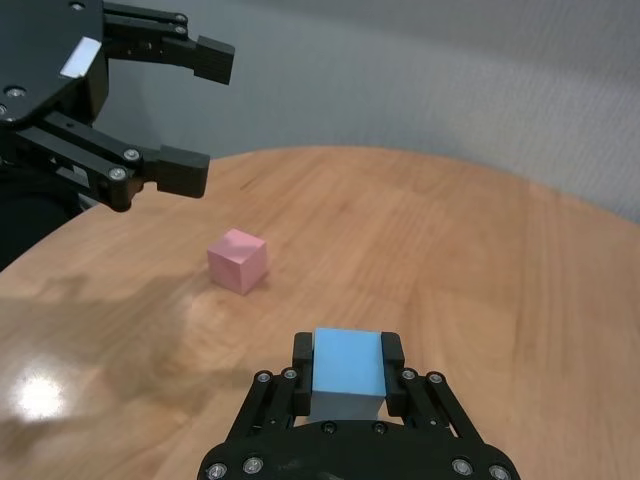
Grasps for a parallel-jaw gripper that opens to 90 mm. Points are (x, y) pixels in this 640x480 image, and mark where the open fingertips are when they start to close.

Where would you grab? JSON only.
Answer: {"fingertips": [[190, 269], [269, 292]]}

